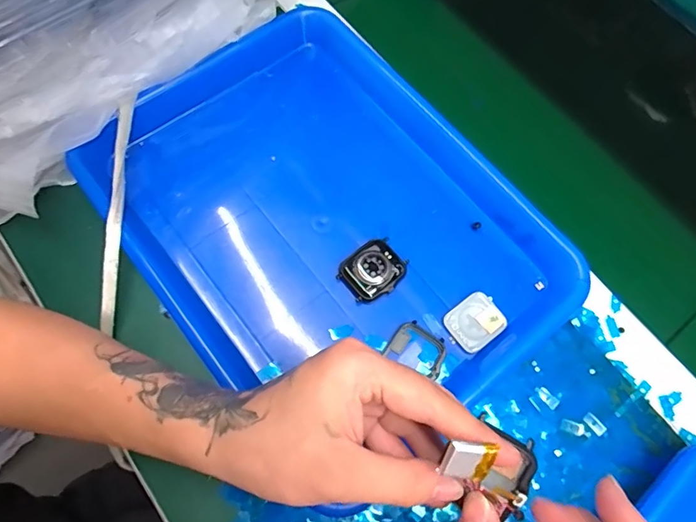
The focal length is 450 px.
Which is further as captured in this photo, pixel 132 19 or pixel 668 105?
pixel 668 105

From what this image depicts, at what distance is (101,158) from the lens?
14.06 inches

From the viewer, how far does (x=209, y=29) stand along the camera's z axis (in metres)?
0.349

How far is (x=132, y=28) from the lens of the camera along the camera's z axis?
0.313 metres

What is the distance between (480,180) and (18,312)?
322 millimetres

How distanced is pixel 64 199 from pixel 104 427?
7.90 inches

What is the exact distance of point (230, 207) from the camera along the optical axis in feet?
1.144

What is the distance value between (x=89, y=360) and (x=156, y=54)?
23.0 centimetres

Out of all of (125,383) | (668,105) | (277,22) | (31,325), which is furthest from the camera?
(668,105)

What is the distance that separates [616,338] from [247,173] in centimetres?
30.6

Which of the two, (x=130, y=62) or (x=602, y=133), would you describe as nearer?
(x=130, y=62)

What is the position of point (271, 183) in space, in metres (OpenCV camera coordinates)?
(-0.060, -0.061, 0.358)

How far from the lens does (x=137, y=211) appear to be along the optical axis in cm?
33.6

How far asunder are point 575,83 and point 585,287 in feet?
2.541

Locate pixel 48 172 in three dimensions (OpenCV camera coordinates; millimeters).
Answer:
(-226, -67, 339)

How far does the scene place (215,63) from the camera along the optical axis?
0.368 m

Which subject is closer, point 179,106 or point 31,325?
point 31,325

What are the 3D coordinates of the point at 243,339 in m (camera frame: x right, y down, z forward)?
(-0.073, 0.056, 0.318)

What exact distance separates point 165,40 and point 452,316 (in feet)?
0.963

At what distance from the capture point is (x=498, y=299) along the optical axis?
34.4 cm

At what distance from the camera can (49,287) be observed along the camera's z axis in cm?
34.4

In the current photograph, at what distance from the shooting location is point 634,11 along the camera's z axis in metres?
0.826

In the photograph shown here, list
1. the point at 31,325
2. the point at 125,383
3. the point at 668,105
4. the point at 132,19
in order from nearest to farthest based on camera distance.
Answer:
the point at 125,383 → the point at 31,325 → the point at 132,19 → the point at 668,105
